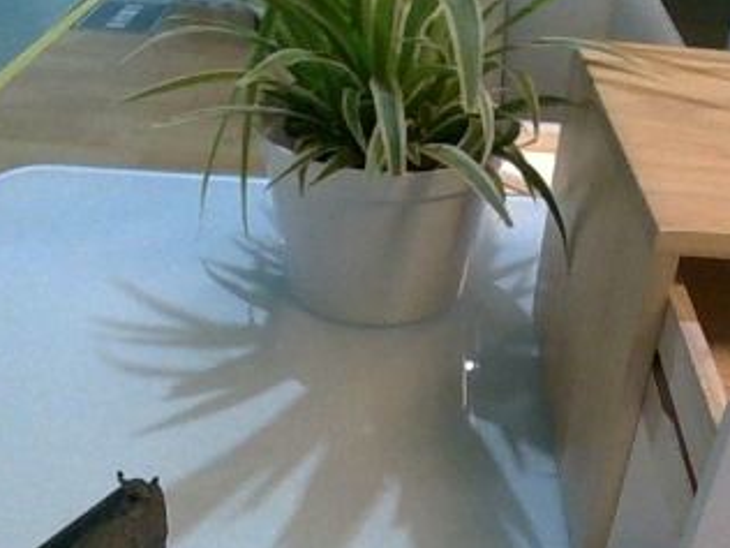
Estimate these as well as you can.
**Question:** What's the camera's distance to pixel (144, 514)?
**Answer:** 3.7 inches.

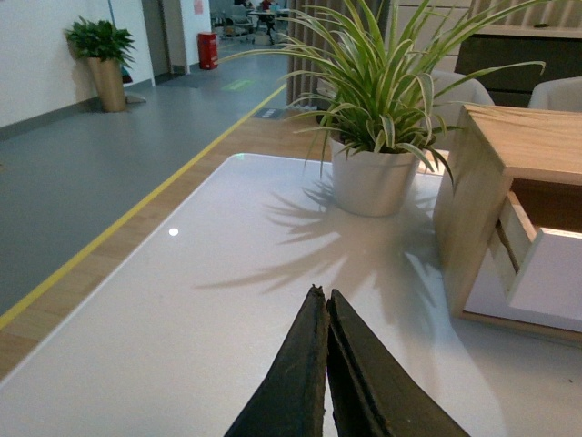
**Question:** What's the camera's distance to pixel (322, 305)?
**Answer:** 3.5 inches.

